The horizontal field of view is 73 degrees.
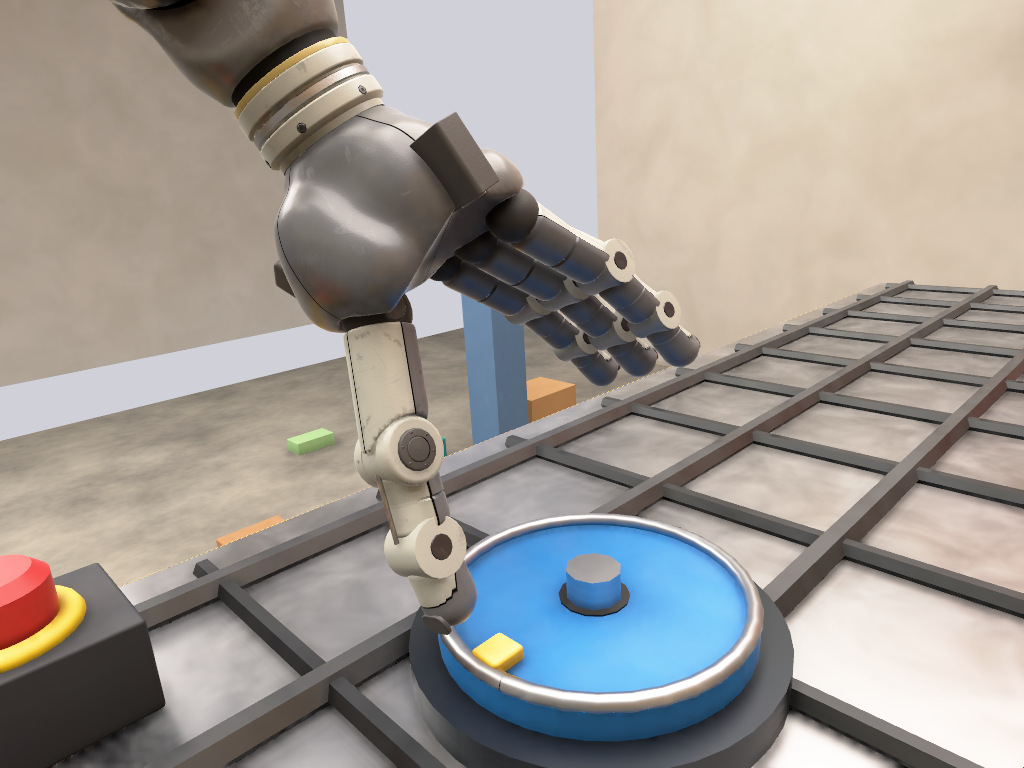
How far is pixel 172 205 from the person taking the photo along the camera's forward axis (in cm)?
451.3

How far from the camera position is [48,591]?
31.6 cm

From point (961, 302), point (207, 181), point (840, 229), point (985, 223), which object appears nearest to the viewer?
point (961, 302)

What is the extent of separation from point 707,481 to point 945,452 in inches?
8.17

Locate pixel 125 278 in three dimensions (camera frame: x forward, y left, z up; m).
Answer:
(4.390, 2.463, 0.672)

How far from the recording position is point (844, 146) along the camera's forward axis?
9.075ft

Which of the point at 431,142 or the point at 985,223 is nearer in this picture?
the point at 431,142

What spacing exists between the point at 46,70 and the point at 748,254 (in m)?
4.002

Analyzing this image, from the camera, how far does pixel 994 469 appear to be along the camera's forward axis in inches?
21.07

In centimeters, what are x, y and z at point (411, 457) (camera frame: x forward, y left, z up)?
(27.9, 4.1, -3.0)

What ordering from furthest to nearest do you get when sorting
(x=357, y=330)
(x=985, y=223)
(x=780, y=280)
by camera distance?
(x=780, y=280) → (x=985, y=223) → (x=357, y=330)

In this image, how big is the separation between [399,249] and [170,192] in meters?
4.901

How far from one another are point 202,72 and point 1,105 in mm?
4679

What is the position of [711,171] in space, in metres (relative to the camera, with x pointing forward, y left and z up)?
(3.196, -0.926, 0.986)

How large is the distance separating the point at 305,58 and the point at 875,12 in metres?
3.002

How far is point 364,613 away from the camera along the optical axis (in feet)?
1.318

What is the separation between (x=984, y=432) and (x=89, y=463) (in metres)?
3.029

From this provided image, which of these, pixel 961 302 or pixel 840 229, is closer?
pixel 961 302

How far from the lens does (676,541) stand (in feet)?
1.297

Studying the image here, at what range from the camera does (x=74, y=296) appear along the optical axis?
165.78 inches

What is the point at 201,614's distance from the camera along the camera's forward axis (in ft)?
1.345

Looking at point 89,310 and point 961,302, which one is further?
point 89,310

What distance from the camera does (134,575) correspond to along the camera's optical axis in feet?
6.289
